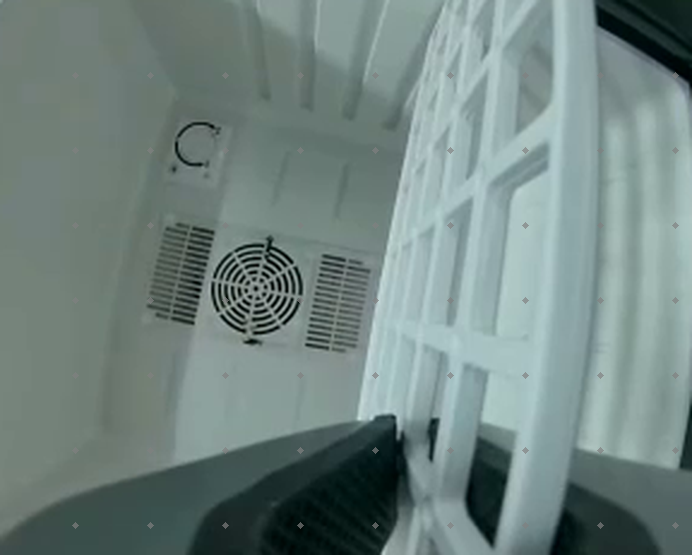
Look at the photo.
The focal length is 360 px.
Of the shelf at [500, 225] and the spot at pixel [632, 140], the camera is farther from the spot at pixel [632, 140].
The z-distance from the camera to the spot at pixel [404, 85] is 9.8 inches.
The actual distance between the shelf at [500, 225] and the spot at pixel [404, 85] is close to 8.7 inches.
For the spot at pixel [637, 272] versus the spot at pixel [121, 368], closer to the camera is the spot at pixel [637, 272].
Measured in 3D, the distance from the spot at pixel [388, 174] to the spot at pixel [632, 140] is 8.9 inches.
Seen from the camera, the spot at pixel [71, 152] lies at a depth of 8.5 inches.
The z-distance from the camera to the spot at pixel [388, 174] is 13.9 inches.
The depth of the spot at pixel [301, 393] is 13.3 inches.
